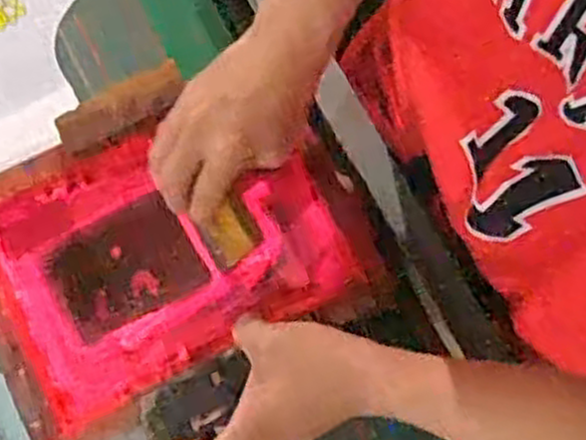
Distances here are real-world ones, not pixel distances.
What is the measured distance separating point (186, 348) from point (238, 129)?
18.0cm

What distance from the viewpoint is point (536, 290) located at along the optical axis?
0.458 metres

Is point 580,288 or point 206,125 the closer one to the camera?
point 580,288

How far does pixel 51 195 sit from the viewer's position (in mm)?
573

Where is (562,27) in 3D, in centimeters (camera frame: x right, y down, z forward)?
(11.3, -8.1, 32.4)

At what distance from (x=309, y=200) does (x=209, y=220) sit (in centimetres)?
9.6

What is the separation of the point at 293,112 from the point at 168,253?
162mm

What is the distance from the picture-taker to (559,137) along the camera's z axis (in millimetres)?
374

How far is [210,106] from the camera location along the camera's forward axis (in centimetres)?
47.4

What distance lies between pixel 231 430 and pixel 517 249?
20.4cm

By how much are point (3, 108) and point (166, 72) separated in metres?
0.140

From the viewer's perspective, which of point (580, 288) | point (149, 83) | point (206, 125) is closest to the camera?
point (580, 288)

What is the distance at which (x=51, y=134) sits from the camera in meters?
0.581

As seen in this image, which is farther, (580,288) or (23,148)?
(23,148)

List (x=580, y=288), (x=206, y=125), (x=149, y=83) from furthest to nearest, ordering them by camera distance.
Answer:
1. (x=149, y=83)
2. (x=206, y=125)
3. (x=580, y=288)

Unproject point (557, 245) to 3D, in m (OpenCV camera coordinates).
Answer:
(0.140, 0.012, 0.420)

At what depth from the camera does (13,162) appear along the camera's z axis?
58.0 centimetres

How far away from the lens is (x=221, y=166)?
47.9 cm

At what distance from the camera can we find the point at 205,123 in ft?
1.559

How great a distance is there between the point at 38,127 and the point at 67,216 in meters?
0.072

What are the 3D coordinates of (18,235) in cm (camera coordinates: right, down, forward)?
(-19.7, 1.0, 56.6)

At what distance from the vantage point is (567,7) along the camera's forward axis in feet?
1.020
